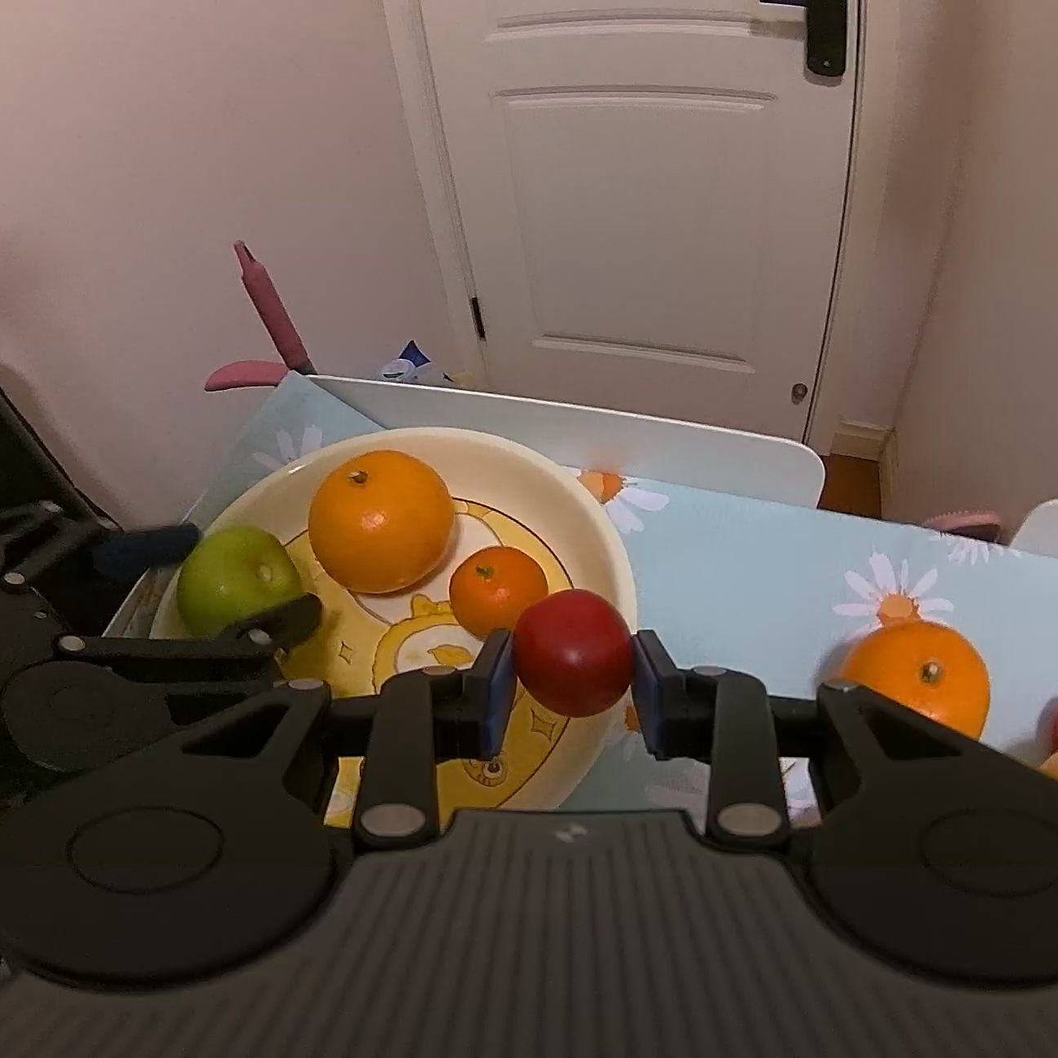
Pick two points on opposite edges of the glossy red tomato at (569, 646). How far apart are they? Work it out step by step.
Actual size ≈ 2.9 cm
Opposite edges: (544, 599), (603, 710)
Size in the image = sqrt((603 - 544)^2 + (710 - 599)^2) = 126 px
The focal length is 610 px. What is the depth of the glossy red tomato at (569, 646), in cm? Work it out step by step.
Distance from the camera = focal length * actual size / size in the image = 610 * 2.9 / 126 = 14.0 cm
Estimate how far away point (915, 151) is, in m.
0.77
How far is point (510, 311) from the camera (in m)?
1.32
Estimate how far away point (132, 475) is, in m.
0.65
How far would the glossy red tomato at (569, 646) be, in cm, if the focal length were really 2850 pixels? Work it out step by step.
Distance from the camera = focal length * actual size / size in the image = 2850 * 2.9 / 126 = 65.6 cm
